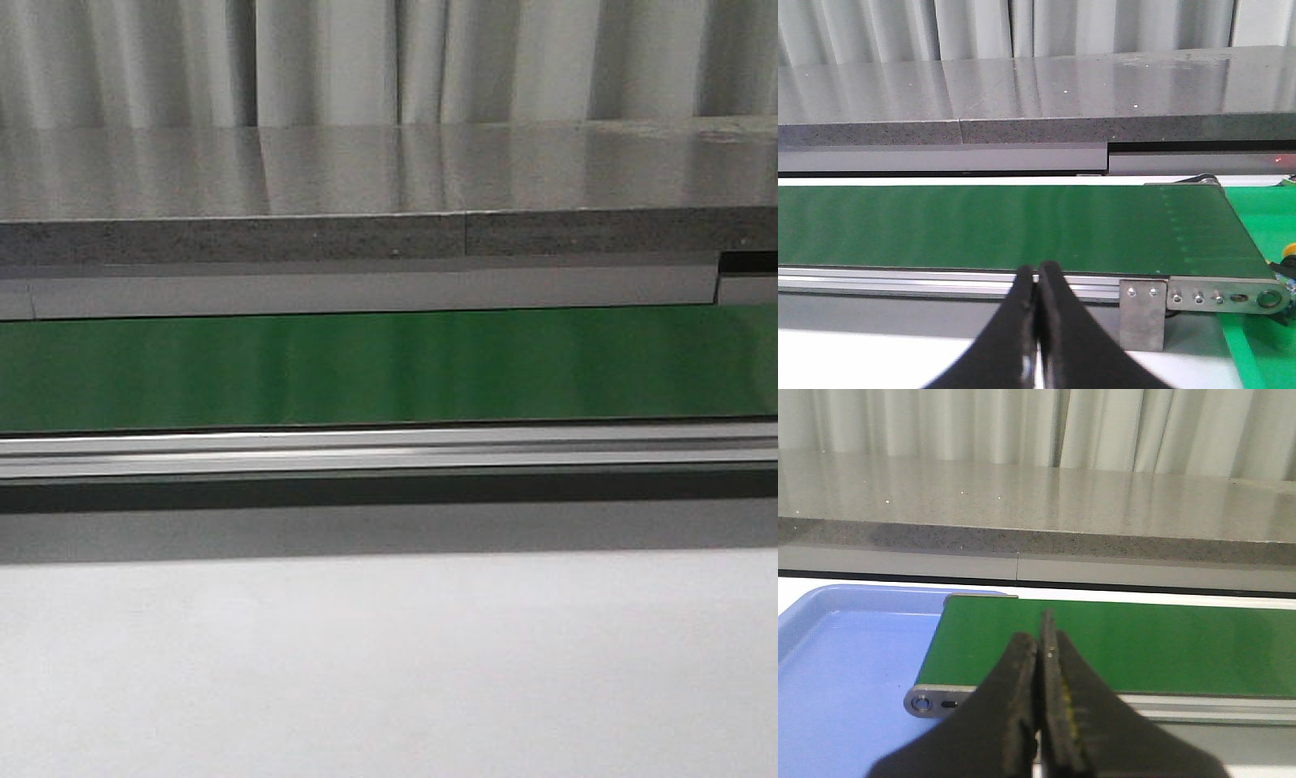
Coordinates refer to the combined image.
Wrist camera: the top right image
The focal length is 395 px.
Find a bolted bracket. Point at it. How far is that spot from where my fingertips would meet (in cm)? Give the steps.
Where the fingertips would meet: pixel (1042, 293), depth ≈ 11.7 cm
Bolted bracket: pixel (1142, 312), depth ≈ 30.3 cm
Ahead = object depth - fingertip depth = 30.3 - 11.7 = 18.6 cm
Right of the fingertips ≈ 7.7 cm
Down from the fingertips ≈ 6.4 cm
Straight-line distance = √(ahead² + right² + down²) = √(18.6² + 7.7² + 6.4²) = 21.1 cm
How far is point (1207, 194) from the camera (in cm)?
39.8
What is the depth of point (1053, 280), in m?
0.101
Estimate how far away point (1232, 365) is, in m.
0.303
